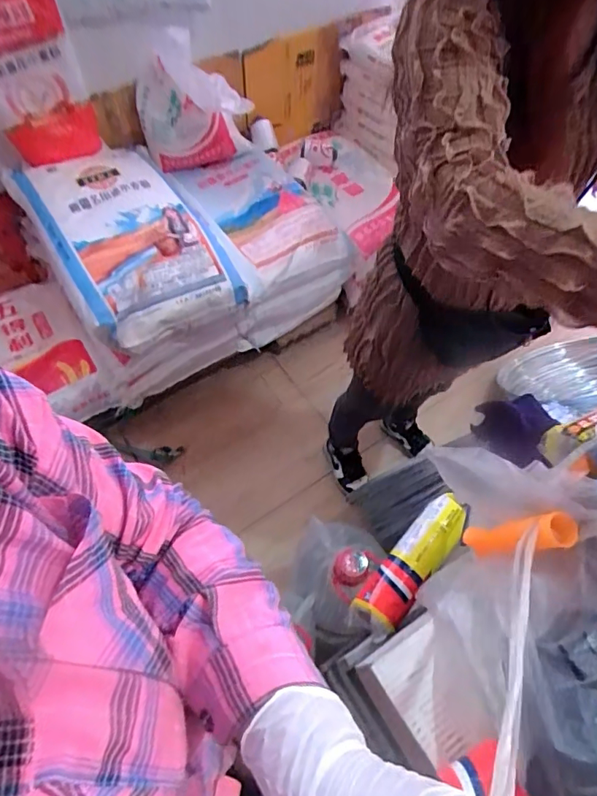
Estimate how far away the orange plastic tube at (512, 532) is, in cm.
53.6
